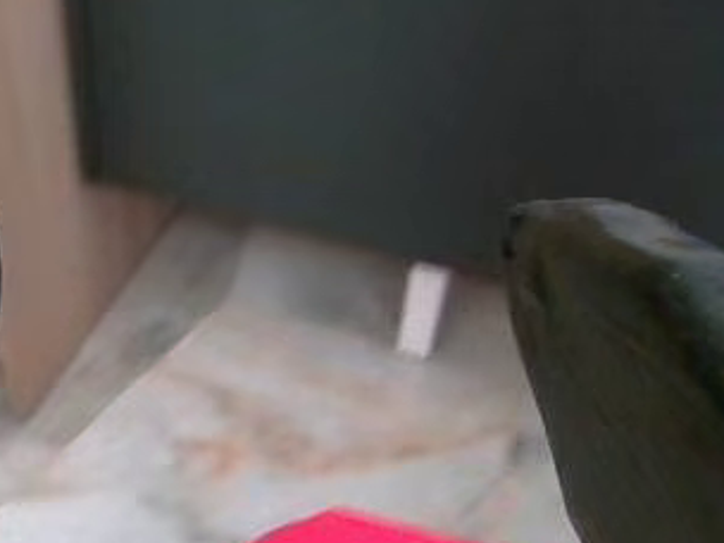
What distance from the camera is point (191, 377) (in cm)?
107.6

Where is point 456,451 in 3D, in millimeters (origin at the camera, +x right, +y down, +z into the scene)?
(95, 188, 1042)

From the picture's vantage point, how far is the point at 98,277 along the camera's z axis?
1077 millimetres

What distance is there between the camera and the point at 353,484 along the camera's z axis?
99.5 centimetres

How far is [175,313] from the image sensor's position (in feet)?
3.764

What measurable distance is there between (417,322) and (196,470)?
298mm

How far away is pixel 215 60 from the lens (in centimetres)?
84.4

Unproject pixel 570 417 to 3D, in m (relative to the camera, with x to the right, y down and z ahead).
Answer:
(0.018, 0.013, 0.092)

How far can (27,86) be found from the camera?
83.0 centimetres

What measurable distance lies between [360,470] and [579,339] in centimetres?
94.1

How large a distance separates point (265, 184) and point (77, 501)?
1.200 feet

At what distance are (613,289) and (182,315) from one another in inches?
43.07

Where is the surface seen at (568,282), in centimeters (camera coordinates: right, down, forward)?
(1.8, 0.1, 9.0)

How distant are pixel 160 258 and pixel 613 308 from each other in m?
1.168

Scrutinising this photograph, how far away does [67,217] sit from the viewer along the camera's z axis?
0.965 m

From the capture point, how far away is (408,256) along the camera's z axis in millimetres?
921

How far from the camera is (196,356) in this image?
1102 millimetres
